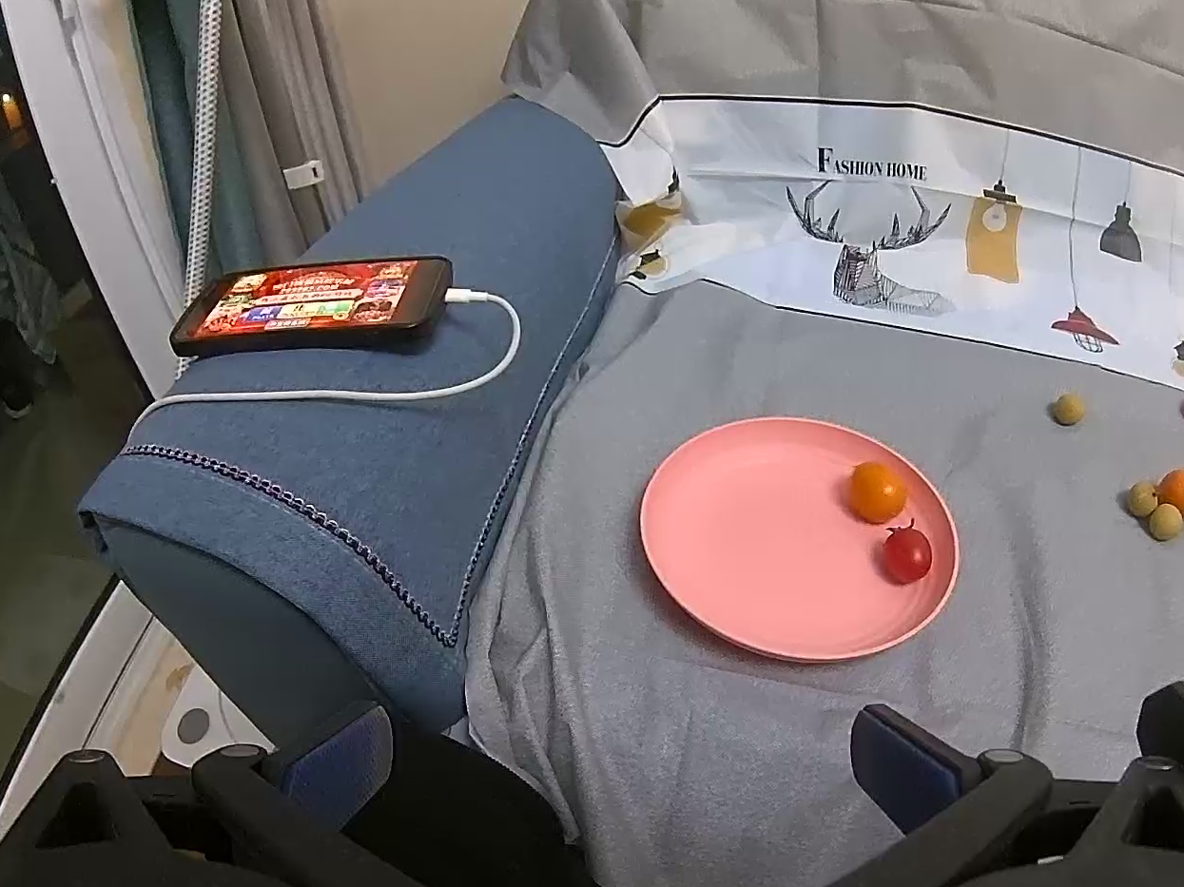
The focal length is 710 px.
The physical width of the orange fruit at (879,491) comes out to 0.042 meters.
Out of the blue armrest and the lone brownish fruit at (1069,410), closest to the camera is the blue armrest.
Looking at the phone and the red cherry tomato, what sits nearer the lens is the phone.
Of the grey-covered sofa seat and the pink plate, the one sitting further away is the pink plate.
